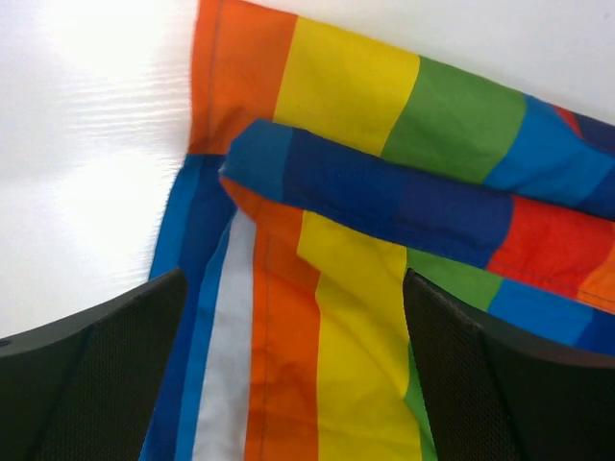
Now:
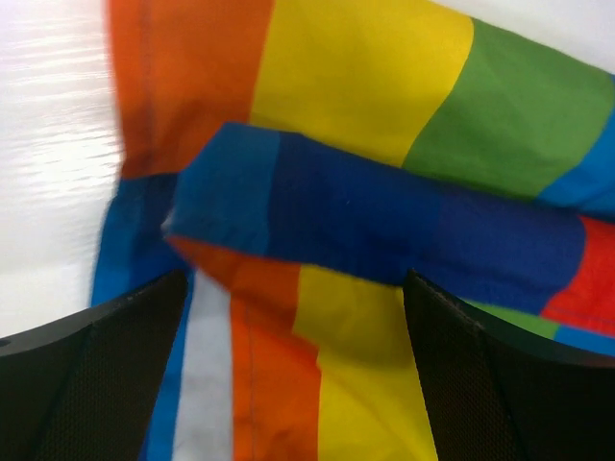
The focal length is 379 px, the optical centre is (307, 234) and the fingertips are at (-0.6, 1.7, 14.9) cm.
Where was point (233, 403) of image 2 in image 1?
[251, 338]
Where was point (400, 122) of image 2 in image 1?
[375, 125]
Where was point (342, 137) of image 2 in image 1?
[337, 134]
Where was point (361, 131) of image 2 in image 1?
[351, 131]
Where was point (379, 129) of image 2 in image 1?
[363, 129]
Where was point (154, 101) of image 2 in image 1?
[213, 106]
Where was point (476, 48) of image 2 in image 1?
[422, 75]
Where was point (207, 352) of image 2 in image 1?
[234, 296]
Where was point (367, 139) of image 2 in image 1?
[356, 137]
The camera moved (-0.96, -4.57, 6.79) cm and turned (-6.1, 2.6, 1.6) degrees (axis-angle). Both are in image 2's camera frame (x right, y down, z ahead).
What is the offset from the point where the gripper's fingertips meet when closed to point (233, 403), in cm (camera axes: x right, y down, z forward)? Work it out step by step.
Match in image 1: (251, 338)
Lens distortion: small
With the camera's turn undone = (251, 338) rotated by (6.1, -2.6, -1.6) degrees = (237, 298)
Disparity in y = 298 - 403 = -105 px
Pixels from centre = 298 - 234 = 64 px
Depth = (focal length · move down - pixels from centre · move ahead) / disparity = (379 · (-4.57) - 64 · 6.79) / (-105) = (-1732.03 - 434.56) / (-105) = -2166.59 / (-105) = 20.6 cm
Right of the camera = (x - centre x) · depth / focal length = (233 - 307) · 20.6 / 379 = -4.0 cm
Down from the camera = (y - centre y) · depth / focal length = (403 - 234) · 20.6 / 379 = 9.2 cm
Offset = (right, down, depth) - fingertips = (-4.0, 9.2, 20.6) - (-0.6, 1.7, 14.9) = (-3.4, 7.5, 5.7) cm
Would closing now pinch that exact spot? no
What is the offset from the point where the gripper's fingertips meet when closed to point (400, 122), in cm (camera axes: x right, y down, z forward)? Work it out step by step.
Match in image 1: (375, 125)
Lens distortion: small
With the camera's turn undone = (375, 125) rotated by (6.1, -2.6, -1.6) degrees = (356, 79)
Disparity in x = 356 - 400 = -44 px
Pixels from centre = 356 - 307 = 49 px
Depth = (focal length · move right - pixels from centre · move ahead) / disparity = (379 · (-0.96) - 49 · 6.79) / (-44) = (-363.84 - 332.71) / (-44) = -696.55 / (-44) = 15.8 cm
Right of the camera = (x - centre x) · depth / focal length = (400 - 307) · 15.8 / 379 = 3.9 cm
Down from the camera = (y - centre y) · depth / focal length = (122 - 234) · 15.8 / 379 = -4.7 cm
Offset = (right, down, depth) - fingertips = (3.9, -4.7, 15.8) - (-0.6, 1.7, 14.9) = (4.5, -6.4, 0.9) cm
Would closing now pinch that exact spot? no
